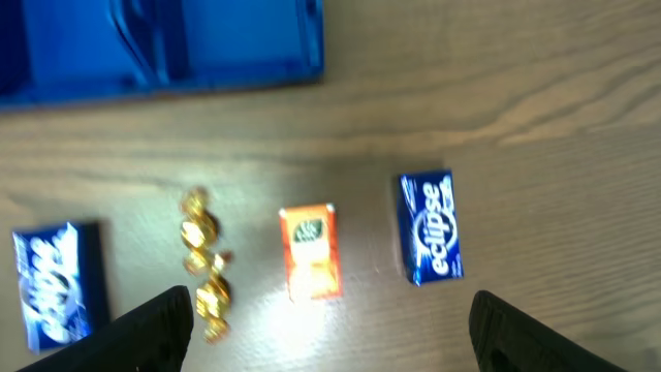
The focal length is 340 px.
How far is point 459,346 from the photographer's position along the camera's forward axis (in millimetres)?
257

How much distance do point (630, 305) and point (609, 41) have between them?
0.22 meters

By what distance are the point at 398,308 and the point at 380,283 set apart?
0.02 m

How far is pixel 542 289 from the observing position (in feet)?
0.87

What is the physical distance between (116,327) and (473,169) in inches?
10.04

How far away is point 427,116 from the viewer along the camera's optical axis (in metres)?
0.26

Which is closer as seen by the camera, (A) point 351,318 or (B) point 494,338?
(B) point 494,338

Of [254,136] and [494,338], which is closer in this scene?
[494,338]

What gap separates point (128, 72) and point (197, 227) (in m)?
0.12

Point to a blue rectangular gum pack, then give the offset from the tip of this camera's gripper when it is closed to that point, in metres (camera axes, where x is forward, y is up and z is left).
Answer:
(432, 227), offset (0.137, 0.007, -0.076)

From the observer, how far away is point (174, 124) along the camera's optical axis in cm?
23.9

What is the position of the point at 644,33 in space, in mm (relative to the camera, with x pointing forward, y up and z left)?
(285, 131, -275)

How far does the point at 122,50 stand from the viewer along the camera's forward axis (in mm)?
234

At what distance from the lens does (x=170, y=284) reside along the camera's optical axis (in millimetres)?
235

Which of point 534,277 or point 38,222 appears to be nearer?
point 38,222

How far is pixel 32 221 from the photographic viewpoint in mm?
226

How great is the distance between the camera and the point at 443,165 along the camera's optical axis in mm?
261

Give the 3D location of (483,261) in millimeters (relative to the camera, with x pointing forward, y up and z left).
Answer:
(262, -59, -126)
